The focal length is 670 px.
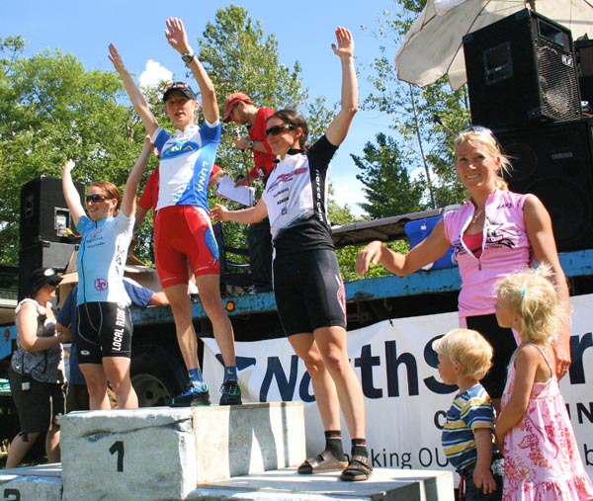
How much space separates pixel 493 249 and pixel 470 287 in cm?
18

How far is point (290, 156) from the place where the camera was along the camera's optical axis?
338 cm

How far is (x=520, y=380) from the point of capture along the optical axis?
2342 mm

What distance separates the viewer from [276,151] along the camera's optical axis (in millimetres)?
3434

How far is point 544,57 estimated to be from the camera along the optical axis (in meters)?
4.67

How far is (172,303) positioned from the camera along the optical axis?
379 cm

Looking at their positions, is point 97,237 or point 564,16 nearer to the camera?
point 97,237

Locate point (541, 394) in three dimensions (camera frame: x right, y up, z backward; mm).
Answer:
(869, -513, -2369)

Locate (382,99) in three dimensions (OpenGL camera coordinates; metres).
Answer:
(2.99, 5.22, -23.03)

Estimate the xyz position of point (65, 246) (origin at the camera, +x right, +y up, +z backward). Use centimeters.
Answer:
(-278, 5, -803)

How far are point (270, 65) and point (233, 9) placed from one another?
3333 millimetres

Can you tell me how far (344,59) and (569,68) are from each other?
96.6 inches

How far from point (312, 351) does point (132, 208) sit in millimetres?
1567

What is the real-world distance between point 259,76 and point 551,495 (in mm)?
24405

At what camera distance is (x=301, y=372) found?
5129 millimetres

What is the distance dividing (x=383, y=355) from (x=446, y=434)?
206cm

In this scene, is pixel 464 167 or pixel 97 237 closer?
pixel 464 167

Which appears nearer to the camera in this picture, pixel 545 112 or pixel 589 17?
pixel 545 112

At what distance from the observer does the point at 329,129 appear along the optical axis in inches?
128

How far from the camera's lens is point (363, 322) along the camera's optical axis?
16.5 feet

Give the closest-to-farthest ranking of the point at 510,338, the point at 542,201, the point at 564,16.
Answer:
the point at 510,338
the point at 542,201
the point at 564,16

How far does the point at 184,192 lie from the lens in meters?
3.71

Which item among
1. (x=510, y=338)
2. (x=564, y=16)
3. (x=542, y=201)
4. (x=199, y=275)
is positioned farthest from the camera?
(x=564, y=16)
